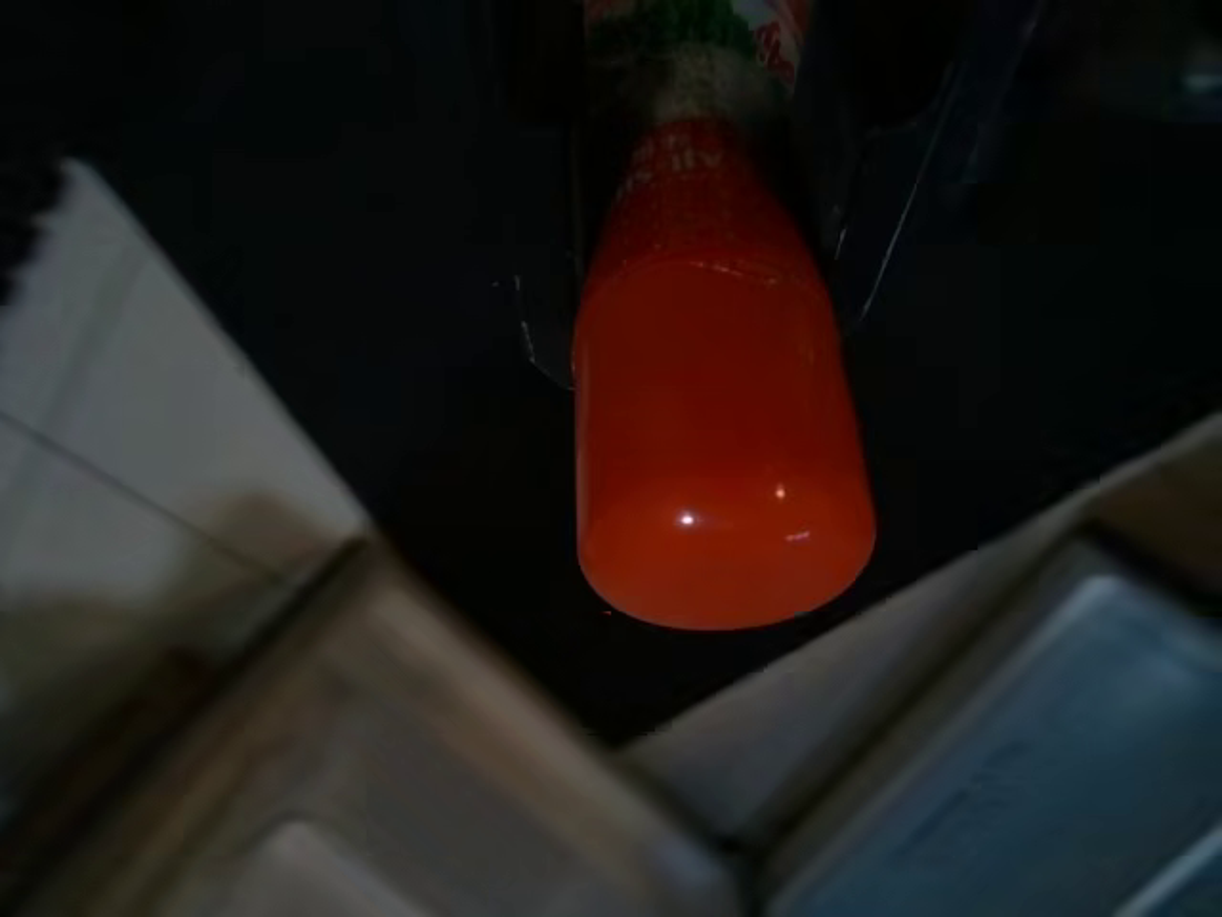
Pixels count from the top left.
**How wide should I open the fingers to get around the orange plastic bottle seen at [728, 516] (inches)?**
~0.9 in.

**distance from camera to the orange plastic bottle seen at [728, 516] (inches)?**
~2.4 in.

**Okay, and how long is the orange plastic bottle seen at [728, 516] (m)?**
~0.050 m.

